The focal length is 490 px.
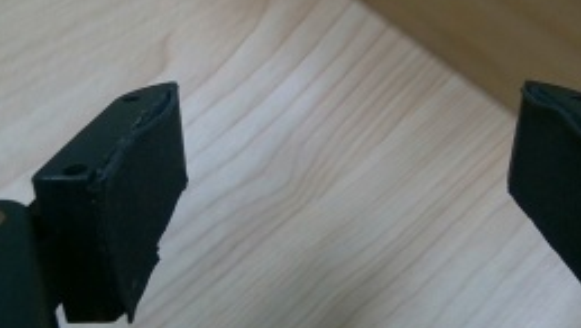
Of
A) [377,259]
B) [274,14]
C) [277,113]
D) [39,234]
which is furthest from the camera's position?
[274,14]

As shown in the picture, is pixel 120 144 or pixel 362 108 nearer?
pixel 120 144

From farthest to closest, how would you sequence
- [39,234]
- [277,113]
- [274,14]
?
[274,14], [277,113], [39,234]

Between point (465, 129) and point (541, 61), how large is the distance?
1.32 inches

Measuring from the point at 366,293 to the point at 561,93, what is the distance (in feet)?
0.257

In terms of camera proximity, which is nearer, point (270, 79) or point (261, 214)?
point (261, 214)

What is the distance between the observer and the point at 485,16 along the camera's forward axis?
155 mm

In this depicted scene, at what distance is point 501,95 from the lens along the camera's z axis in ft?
0.562

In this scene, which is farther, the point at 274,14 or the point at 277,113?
the point at 274,14

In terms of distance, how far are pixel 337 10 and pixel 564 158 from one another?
0.128m

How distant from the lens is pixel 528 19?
0.473 feet

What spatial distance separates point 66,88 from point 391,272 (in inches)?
4.81

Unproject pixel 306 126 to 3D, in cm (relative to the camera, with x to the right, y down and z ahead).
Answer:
(0.6, -1.3, 16.5)

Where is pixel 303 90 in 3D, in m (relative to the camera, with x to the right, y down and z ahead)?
(0.005, -0.026, 0.172)

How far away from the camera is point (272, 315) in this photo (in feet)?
0.450

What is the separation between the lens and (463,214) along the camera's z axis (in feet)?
0.506

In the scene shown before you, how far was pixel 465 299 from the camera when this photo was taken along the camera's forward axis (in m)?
0.142

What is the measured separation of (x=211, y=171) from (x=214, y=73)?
39mm

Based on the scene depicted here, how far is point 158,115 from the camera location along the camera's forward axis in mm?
90

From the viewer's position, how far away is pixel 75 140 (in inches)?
3.17

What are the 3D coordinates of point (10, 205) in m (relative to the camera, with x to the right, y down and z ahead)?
(-0.041, 0.006, 0.074)

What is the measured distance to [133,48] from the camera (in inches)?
6.94

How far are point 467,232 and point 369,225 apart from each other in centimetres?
3.1
